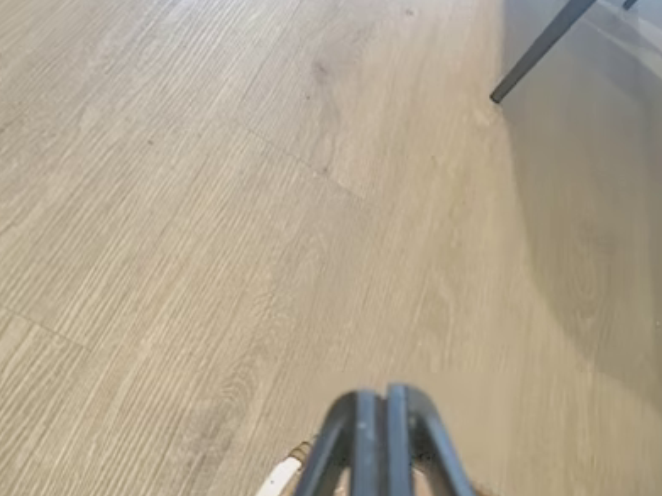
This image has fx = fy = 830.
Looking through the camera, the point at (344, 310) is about 75 centimeters away.
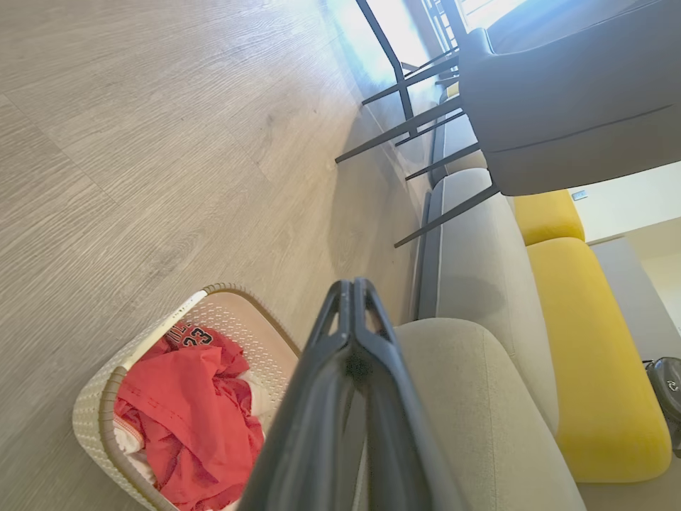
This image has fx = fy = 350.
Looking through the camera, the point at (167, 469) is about 41 centimeters away.
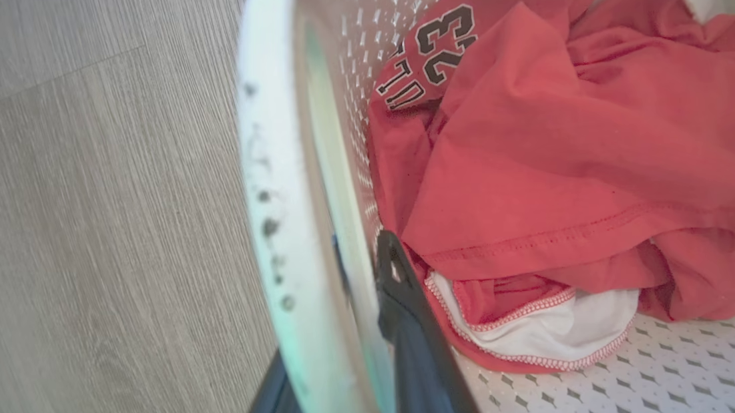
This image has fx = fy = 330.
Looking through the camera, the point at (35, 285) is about 26 centimeters away.
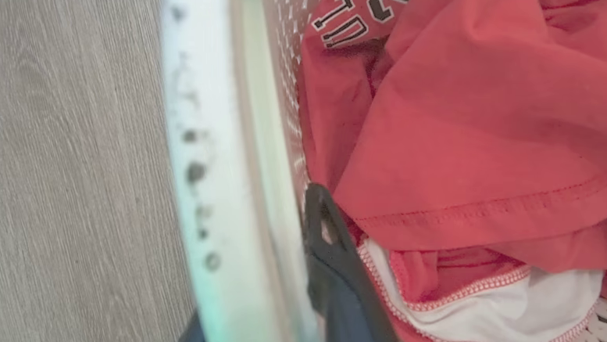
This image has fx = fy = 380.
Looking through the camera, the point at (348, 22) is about 16 centimeters away.
